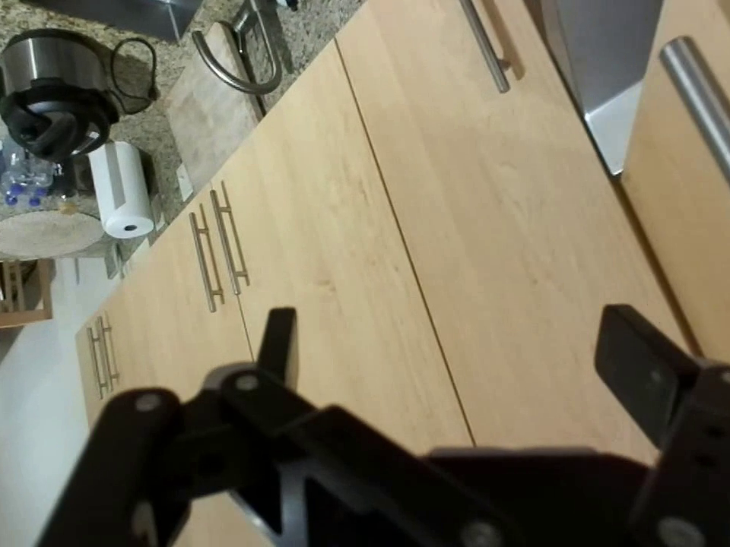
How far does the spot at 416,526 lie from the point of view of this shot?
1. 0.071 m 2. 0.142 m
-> 1. 0.071 m
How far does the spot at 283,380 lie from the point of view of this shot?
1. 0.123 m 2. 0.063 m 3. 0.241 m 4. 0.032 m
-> 1. 0.123 m
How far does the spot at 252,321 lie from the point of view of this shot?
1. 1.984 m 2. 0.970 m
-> 2. 0.970 m
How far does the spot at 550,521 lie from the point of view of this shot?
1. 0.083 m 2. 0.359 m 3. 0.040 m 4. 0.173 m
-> 1. 0.083 m
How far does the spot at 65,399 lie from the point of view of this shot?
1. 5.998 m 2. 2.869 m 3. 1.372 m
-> 2. 2.869 m
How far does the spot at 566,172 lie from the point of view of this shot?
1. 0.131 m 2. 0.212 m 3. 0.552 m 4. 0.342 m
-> 3. 0.552 m
